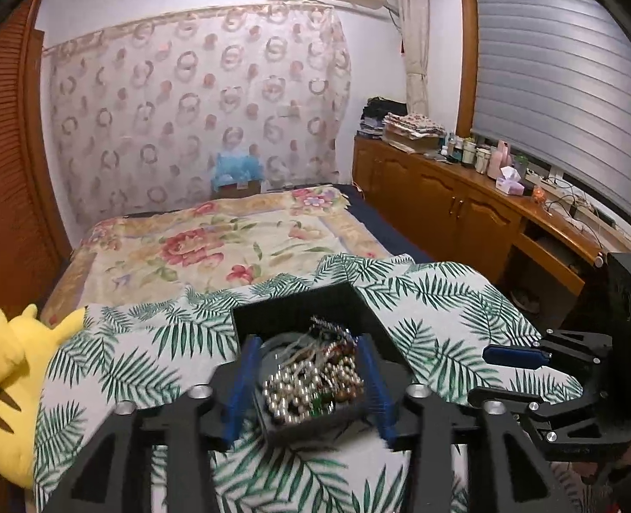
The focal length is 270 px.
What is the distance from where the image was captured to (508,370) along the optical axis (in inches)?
9.47

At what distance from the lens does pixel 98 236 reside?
94.0 cm

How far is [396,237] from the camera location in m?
1.094

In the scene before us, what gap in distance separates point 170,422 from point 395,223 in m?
1.918

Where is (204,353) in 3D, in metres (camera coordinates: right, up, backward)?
(-0.121, -0.105, -0.257)

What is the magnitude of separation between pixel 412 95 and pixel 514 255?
1413 mm

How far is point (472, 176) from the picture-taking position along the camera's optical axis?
1.266 meters

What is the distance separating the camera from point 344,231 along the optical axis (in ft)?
3.623

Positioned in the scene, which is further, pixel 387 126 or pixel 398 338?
pixel 387 126

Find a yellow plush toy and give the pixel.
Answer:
(13, 386)

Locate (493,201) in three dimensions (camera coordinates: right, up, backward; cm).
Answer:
(87.3, 28.7, -107.1)

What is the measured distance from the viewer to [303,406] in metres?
0.197

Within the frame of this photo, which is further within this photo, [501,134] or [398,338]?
[501,134]

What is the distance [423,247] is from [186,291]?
1.417 m

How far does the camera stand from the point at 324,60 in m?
1.616

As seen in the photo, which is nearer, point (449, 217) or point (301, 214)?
point (301, 214)

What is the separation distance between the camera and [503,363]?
6.49 inches

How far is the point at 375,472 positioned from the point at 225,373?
177 millimetres
